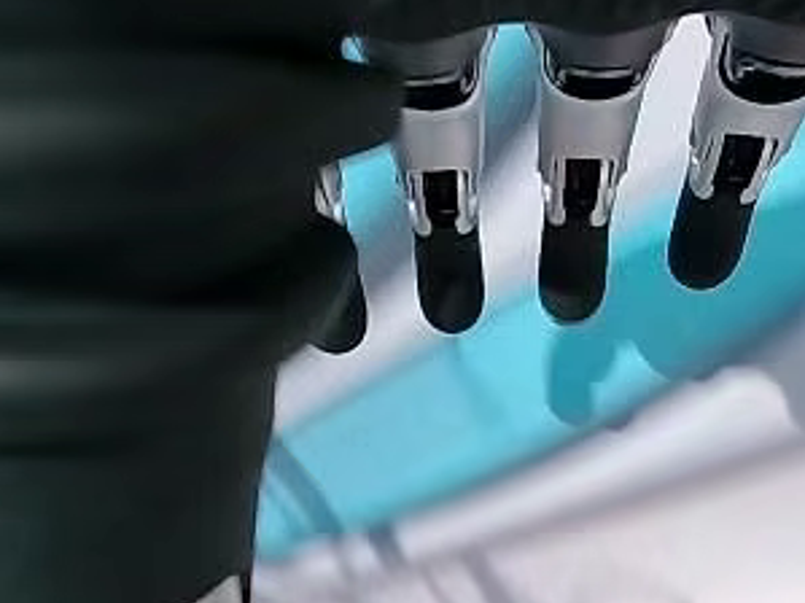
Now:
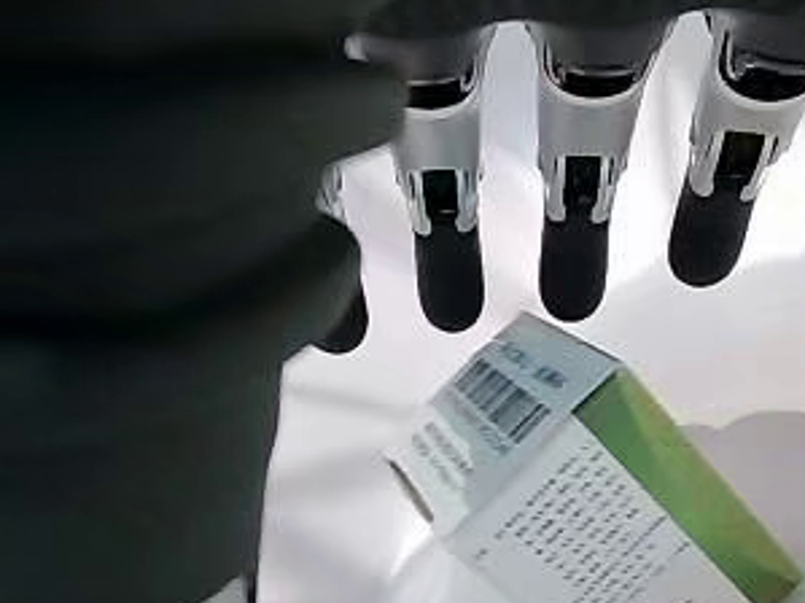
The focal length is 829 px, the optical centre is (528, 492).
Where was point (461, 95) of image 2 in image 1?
on the gripper
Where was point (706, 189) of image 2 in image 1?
on the gripper
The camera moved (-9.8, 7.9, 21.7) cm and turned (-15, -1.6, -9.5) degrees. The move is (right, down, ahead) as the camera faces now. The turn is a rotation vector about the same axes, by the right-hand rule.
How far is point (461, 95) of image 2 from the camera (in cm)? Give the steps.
Match in image 1: it moves with the camera, so can't triangulate
Depth ~ 11.9 cm
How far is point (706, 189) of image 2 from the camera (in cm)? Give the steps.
Match in image 1: it moves with the camera, so can't triangulate
Depth ~ 12.5 cm
